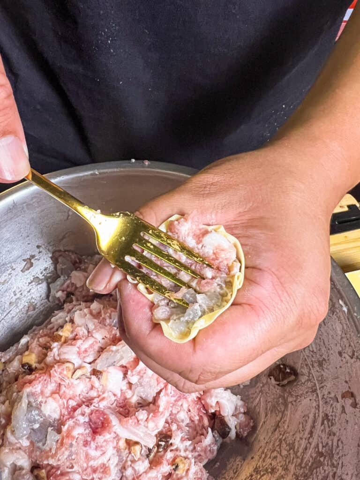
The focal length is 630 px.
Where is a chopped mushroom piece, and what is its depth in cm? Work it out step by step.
Location: (282, 374)
Endpoints: (267, 376), (297, 373)
Size in pixels = √((297 − 267)² + (376 − 373)²) = 30 px
Actual size ≈ 2.1 cm
Depth = focal length × actual size ÷ size in pixels = 630 × 2.1 ÷ 30 = 44.1 cm
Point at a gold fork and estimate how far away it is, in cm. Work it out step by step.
Location: (126, 239)
Endpoints: (27, 174), (190, 286)
Size in pixels = √((190 − 27)² + (286 − 174)²) = 198 px
Actual size ≈ 11.1 cm
Depth = focal length × actual size ÷ size in pixels = 630 × 11.1 ÷ 198 = 35.3 cm
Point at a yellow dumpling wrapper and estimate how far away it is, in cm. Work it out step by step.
Location: (227, 298)
Endpoints: (173, 341), (231, 235)
Size in pixels = √((231 − 173)² + (341 − 235)²) = 121 px
Actual size ≈ 6.5 cm
Depth = focal length × actual size ÷ size in pixels = 630 × 6.5 ÷ 121 = 33.8 cm
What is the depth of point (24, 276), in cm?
50.1
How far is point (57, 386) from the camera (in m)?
0.44
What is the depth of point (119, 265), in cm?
35.2
